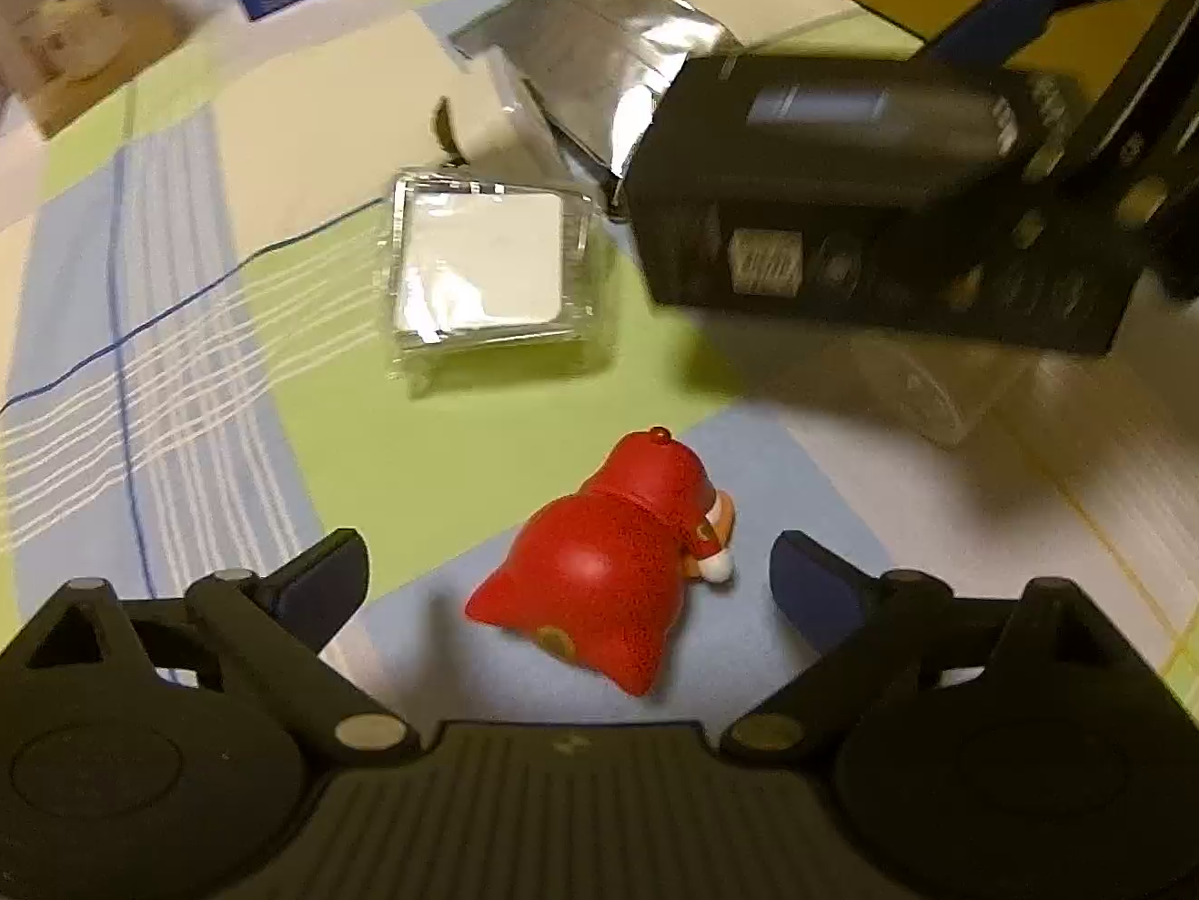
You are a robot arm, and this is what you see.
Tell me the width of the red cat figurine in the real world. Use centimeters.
Approximately 4.3 centimetres
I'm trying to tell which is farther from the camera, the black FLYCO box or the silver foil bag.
The silver foil bag
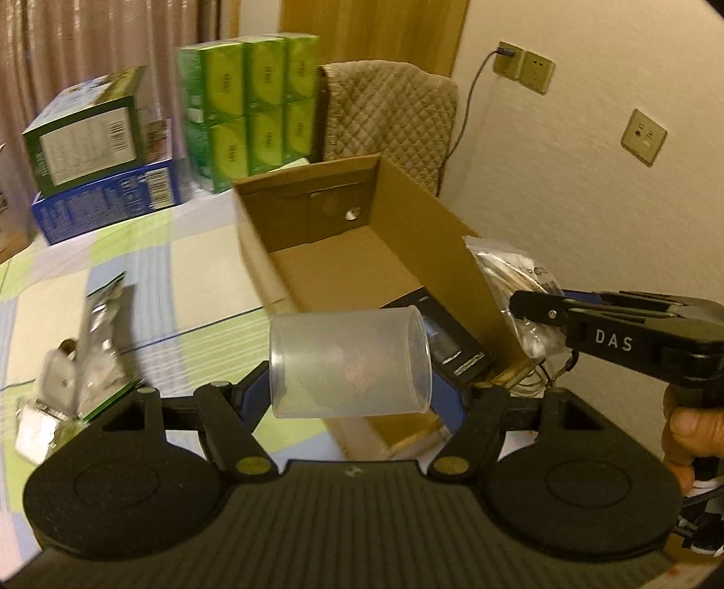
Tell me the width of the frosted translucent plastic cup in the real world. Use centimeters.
Approximately 4.6 centimetres
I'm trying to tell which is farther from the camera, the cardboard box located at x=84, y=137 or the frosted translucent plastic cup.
The cardboard box
